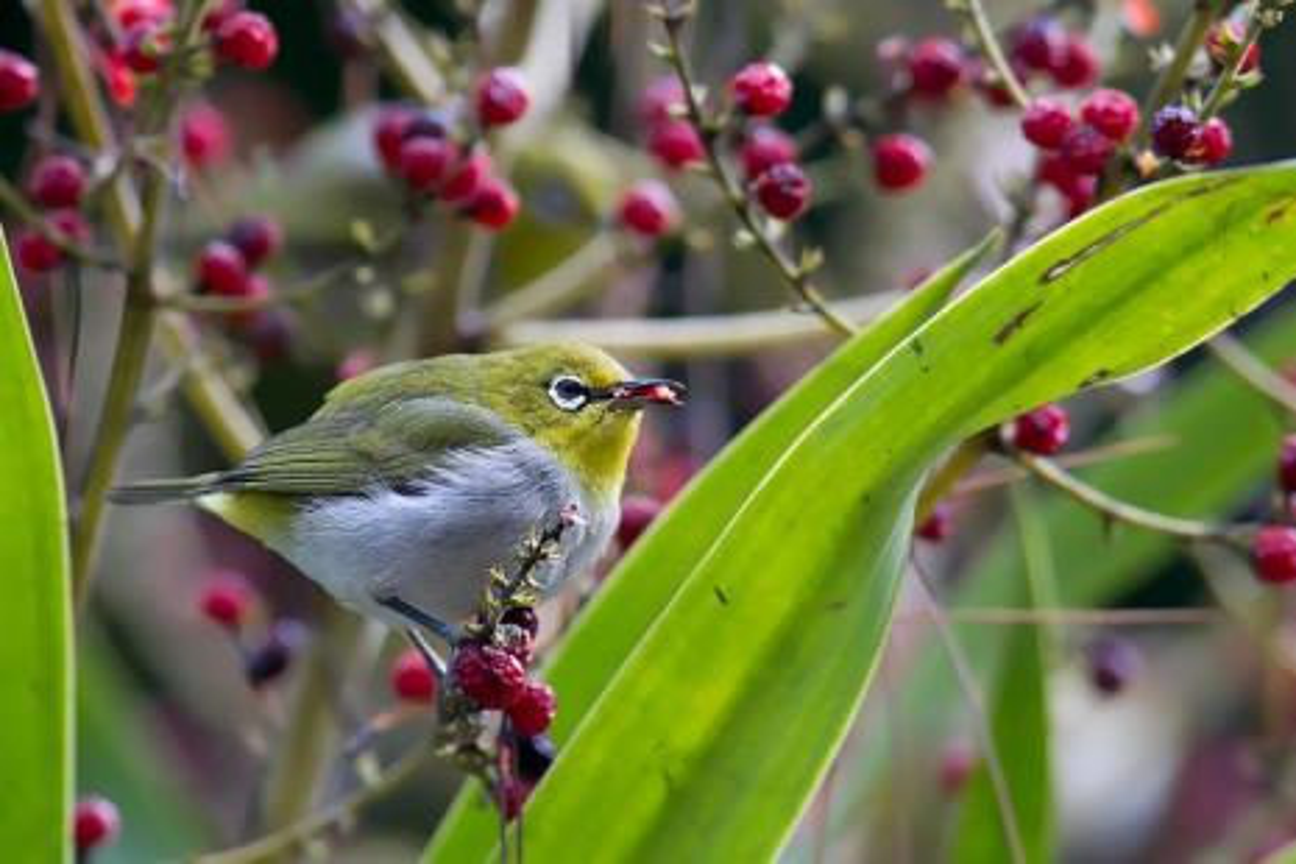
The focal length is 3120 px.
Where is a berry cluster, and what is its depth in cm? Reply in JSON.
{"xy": [455, 151], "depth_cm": 60.6}
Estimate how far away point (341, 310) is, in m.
0.810
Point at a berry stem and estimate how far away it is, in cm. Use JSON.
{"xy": [1127, 508], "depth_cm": 54.7}
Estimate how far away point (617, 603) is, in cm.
57.0
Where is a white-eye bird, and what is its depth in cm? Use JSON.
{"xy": [438, 477], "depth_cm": 64.0}
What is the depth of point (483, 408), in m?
0.648
